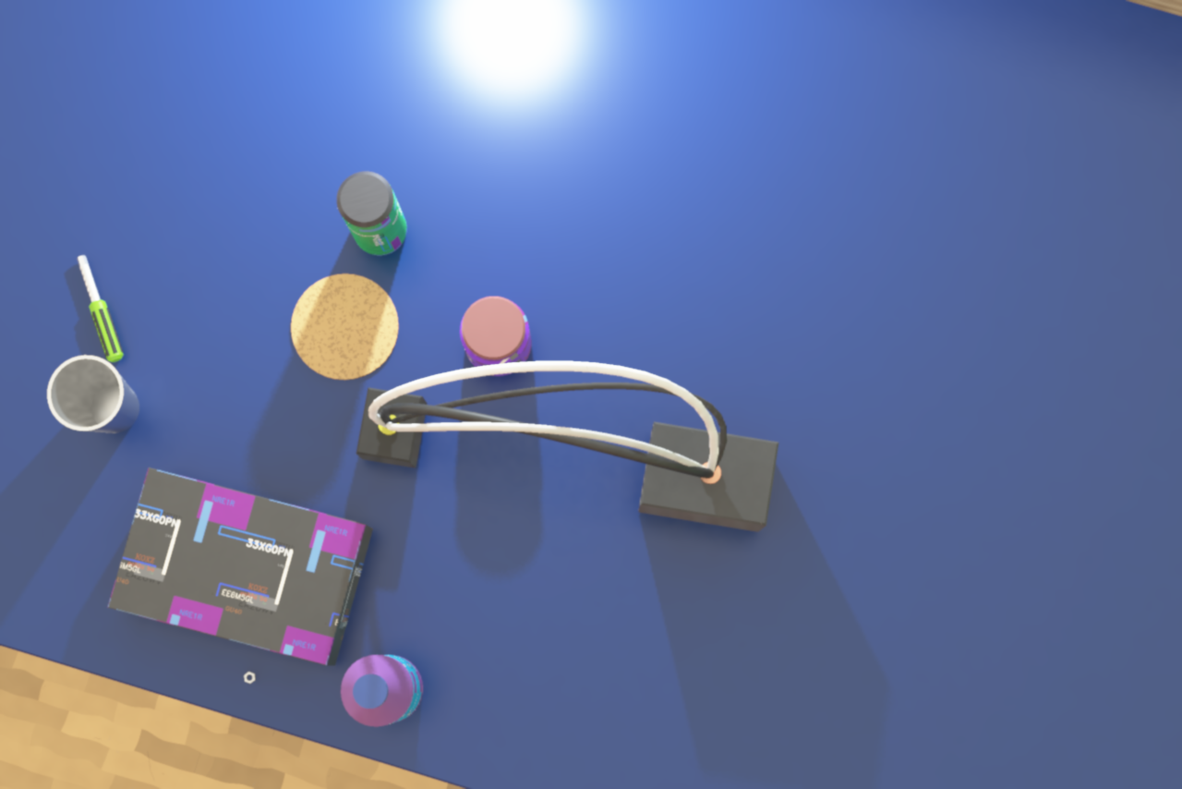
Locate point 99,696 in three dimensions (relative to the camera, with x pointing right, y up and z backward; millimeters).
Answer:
(-638, -391, -2545)

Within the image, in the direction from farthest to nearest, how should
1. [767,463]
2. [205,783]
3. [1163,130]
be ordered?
[205,783], [1163,130], [767,463]

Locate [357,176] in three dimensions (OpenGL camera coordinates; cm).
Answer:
(-21.5, 20.1, -180.9)

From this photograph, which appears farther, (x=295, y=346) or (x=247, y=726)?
(x=247, y=726)

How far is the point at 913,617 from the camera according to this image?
6.190ft

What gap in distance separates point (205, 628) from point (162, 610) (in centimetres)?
4.4

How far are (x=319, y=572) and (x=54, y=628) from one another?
275 mm

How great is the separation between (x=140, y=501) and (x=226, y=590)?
0.386 feet

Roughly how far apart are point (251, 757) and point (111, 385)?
30.84 inches

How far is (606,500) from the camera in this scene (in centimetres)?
190.3

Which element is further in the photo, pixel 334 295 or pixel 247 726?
pixel 247 726

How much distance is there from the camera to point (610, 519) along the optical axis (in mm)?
1900

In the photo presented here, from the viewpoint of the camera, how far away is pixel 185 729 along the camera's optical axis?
2539mm

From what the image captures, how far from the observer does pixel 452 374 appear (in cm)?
162.3

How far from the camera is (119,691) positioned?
2.546 m

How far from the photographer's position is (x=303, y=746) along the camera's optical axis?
2.536 meters

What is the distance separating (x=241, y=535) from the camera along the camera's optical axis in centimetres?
183.5
